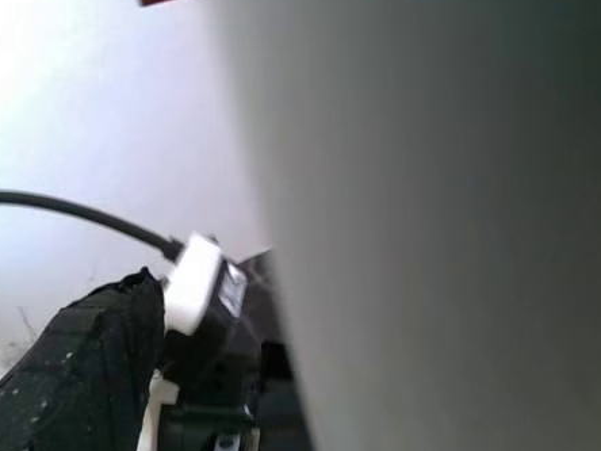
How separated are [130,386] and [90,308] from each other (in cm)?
1.4

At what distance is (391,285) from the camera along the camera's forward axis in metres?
0.058

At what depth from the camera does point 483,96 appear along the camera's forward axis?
2.67 inches

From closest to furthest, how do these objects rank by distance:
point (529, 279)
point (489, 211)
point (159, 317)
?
point (529, 279) → point (489, 211) → point (159, 317)

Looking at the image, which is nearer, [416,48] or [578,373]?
[578,373]

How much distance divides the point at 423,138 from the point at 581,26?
2.2 centimetres

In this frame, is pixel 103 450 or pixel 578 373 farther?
pixel 103 450

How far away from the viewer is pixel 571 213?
0.066 m

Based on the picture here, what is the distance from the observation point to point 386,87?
0.076 metres

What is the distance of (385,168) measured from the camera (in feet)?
0.260

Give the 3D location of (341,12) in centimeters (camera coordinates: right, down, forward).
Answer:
(0.6, -3.0, 7.8)

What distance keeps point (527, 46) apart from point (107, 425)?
0.072m

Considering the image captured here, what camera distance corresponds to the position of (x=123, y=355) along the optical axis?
8.2cm

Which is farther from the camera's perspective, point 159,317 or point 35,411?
point 159,317

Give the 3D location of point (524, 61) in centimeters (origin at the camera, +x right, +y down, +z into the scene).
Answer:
(2.6, -1.9, 6.5)

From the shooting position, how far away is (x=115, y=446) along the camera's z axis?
0.075 metres

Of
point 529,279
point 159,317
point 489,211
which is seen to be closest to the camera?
point 529,279

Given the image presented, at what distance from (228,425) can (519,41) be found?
0.606 feet

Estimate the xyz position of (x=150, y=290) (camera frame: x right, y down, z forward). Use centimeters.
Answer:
(-2.8, 1.2, 10.2)

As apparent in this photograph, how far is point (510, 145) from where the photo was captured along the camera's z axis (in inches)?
2.66

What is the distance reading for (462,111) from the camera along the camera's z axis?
0.228 feet
